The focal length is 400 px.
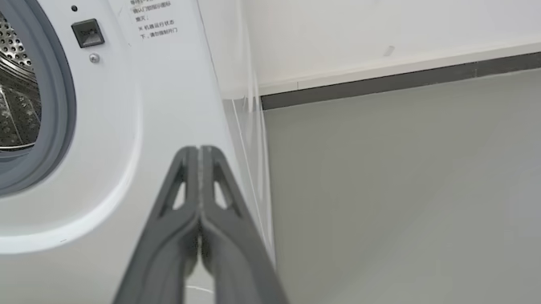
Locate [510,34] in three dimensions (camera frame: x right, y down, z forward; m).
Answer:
(0.511, -0.254, 0.934)

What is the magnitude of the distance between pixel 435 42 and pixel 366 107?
200 millimetres

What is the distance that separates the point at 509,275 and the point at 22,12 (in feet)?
2.284

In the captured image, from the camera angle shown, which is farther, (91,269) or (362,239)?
(362,239)

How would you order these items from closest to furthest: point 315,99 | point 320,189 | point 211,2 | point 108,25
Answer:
point 108,25, point 211,2, point 320,189, point 315,99

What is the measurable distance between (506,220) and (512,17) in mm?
467

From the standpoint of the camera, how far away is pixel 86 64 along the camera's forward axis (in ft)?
1.051

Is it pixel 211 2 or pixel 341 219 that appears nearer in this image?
pixel 211 2

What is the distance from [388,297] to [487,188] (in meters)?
0.282

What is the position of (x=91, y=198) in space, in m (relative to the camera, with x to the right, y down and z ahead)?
(-0.202, 0.054, 0.422)

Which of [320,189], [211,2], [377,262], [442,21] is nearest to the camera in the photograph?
[211,2]

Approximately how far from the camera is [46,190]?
41.6 centimetres

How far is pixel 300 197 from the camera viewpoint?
31.25 inches

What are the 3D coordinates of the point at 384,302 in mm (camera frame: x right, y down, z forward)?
(160, 217, 613)

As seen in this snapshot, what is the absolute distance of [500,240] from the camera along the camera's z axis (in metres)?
0.670

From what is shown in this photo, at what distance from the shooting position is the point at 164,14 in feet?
0.913

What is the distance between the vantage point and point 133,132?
35.6 centimetres

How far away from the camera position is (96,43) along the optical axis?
1.007 ft

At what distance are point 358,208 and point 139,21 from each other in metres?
0.574

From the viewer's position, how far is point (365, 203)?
763 mm

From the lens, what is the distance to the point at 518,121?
86.7 cm

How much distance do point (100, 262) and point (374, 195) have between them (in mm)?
503
